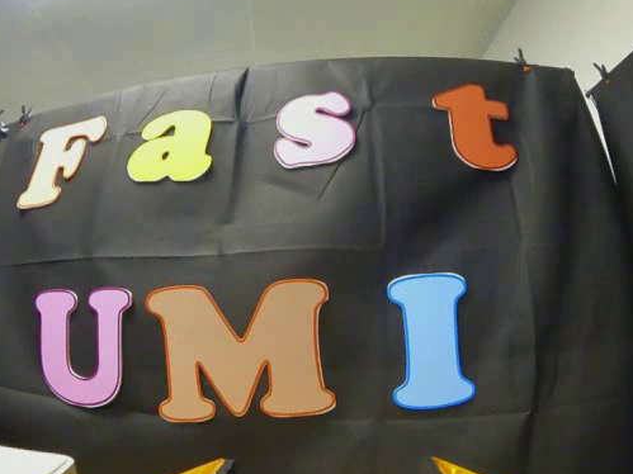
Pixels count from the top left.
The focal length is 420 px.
In three-dimensional space, how far apart are pixel column 173, row 102 and pixel column 294, row 251, in centimeters? Reply in plain English. -> Around 69.0 centimetres, point to point.
What's the difference between how far pixel column 173, row 102 is and how far pixel column 513, row 335 is from the camera, in centimeters? Reply in plain English. -> Something like 40.3 centimetres.
Pixel column 452, row 160 — depth, in centimeters? Reply in plain English. -> I'd say 92.4 centimetres.
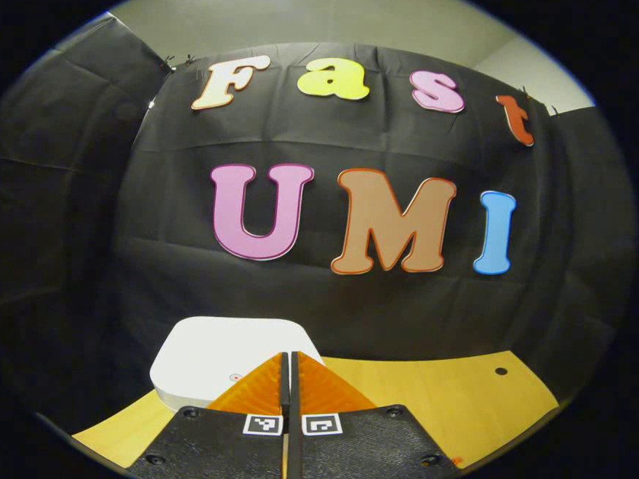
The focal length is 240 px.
In three-dimensional space, how far apart are pixel column 408, row 285 and pixel column 443, row 384, in centimeters? Reply in plain English. -> Around 37.0 centimetres, point to point.
Pixel column 339, row 222 — depth, in centimeters? Reply in plain English. -> I'd say 57.6 centimetres.
